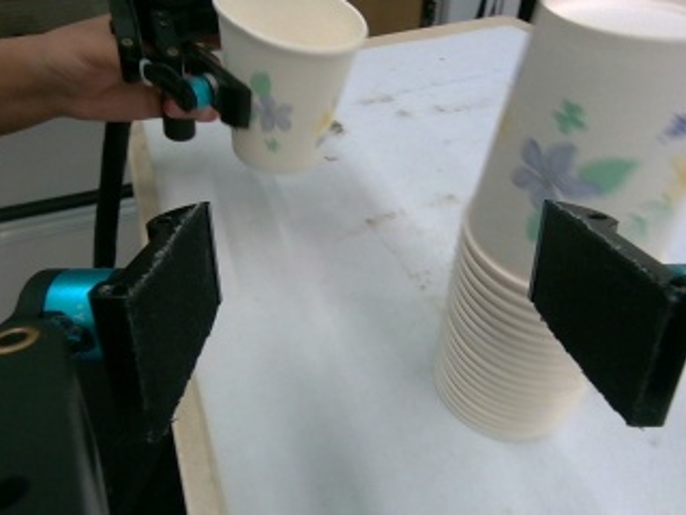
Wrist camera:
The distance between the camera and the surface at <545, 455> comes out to 21.4 centimeters.
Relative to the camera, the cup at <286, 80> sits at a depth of 21.5 centimeters.
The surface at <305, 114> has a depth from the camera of 23.1 centimeters.
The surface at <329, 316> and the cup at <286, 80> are 13.3 centimeters apart.
